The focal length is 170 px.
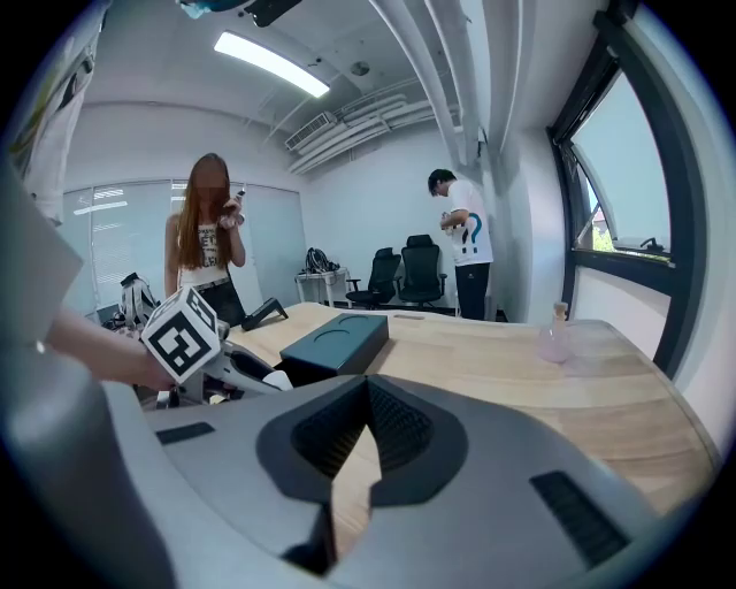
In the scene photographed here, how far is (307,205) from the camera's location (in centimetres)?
323.1

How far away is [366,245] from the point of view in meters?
2.847

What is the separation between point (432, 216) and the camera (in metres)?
2.252

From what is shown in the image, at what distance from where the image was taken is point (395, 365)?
363 millimetres

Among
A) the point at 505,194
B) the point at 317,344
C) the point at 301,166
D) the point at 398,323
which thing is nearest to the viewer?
the point at 317,344

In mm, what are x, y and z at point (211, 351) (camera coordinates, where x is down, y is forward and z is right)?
(64, 143, -170)

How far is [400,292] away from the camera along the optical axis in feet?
7.439

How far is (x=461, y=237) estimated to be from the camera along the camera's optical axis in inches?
50.00

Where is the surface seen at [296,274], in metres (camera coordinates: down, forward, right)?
(-0.330, 3.202, -1.409)

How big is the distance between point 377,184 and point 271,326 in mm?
2648

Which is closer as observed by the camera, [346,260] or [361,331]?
[361,331]

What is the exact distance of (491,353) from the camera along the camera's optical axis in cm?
33.6

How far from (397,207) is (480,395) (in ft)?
8.708

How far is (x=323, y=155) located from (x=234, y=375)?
130.86 inches

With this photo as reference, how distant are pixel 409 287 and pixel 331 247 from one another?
5.469 ft

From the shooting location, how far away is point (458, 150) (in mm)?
1496

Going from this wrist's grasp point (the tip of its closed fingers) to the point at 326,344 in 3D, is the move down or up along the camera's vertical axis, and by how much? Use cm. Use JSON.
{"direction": "down", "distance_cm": 5.9}

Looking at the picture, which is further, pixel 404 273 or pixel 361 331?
pixel 404 273

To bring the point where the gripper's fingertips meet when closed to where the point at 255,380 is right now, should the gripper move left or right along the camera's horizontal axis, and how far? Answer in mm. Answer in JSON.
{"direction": "left", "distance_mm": 143}

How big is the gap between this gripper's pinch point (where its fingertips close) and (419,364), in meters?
0.295

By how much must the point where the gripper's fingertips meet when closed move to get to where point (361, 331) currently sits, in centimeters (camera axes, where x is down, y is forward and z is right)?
(4.0, 28.6, -1.0)

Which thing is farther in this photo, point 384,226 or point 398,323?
point 384,226

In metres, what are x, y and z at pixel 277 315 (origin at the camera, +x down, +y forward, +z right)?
(0.125, 0.826, -0.467)

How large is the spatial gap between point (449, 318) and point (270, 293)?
2.952m

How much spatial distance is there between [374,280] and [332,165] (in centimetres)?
231.9

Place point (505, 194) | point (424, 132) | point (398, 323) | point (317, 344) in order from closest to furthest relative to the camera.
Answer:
point (317, 344) → point (398, 323) → point (505, 194) → point (424, 132)

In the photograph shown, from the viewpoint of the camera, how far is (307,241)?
11.178 feet
